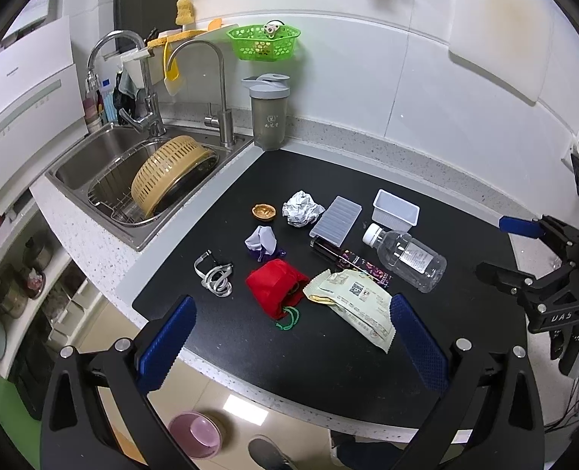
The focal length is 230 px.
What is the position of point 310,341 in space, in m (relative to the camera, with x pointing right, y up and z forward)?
(0.024, -0.126, 0.256)

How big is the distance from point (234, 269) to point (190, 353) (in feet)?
0.43

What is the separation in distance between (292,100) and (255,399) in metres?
0.60

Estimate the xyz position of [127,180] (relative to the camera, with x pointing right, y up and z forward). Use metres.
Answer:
(-0.477, 0.159, 0.553)

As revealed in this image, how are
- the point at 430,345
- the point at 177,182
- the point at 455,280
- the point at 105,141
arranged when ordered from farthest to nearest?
the point at 105,141
the point at 177,182
the point at 455,280
the point at 430,345

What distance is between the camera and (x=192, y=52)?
474 millimetres

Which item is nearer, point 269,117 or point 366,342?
point 366,342

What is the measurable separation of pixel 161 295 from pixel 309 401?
0.760ft

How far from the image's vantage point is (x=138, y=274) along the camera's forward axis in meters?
0.29

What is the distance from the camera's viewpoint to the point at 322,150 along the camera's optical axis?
1.763 feet

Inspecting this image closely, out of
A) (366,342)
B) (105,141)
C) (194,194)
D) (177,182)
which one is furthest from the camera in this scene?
(105,141)

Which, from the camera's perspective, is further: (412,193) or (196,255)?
(412,193)

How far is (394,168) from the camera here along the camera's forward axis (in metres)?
0.51

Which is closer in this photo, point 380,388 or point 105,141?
point 380,388

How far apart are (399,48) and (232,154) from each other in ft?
1.45

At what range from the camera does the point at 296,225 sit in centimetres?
35.7

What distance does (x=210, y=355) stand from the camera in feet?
0.77

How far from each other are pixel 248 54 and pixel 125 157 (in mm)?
448

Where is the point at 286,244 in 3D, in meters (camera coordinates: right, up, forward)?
(-0.005, -0.015, 0.348)

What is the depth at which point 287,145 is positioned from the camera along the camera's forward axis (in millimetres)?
544

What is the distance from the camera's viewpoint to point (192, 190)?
0.41 m

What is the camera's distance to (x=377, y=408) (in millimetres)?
197

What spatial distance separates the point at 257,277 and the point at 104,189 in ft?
1.79
